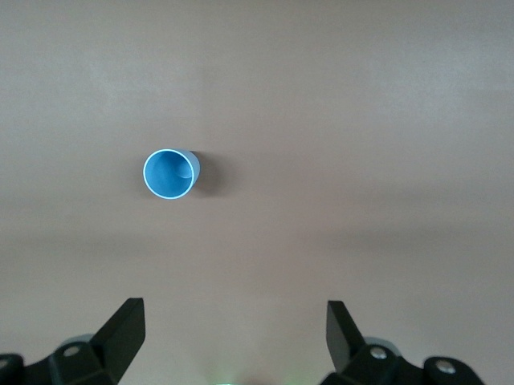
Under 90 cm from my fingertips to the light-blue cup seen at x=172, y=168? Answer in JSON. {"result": true}
